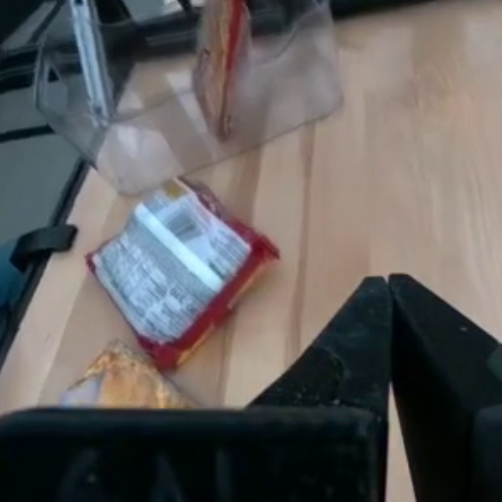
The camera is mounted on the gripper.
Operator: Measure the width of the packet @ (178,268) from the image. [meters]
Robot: about 0.097 m
